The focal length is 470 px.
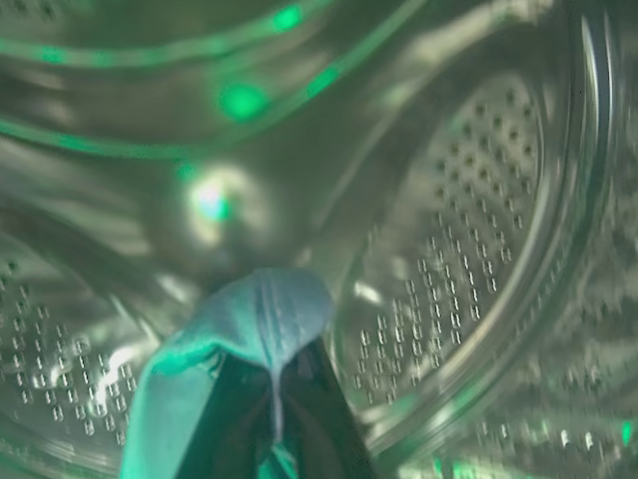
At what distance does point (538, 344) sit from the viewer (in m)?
0.34

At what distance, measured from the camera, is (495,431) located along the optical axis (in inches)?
13.76

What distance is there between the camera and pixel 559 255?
1.071ft

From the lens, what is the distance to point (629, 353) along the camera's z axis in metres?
0.32

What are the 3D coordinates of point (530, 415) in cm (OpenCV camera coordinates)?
(15.4, 12.9, 34.3)

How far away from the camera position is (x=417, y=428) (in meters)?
0.36

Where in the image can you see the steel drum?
[443,216]

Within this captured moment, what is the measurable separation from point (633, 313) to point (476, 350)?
0.10 meters

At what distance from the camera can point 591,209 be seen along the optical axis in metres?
0.32

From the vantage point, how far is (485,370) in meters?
0.35

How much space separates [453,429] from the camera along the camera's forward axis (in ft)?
1.17

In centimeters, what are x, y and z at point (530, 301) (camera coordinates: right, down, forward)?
(14.8, 4.5, 33.7)
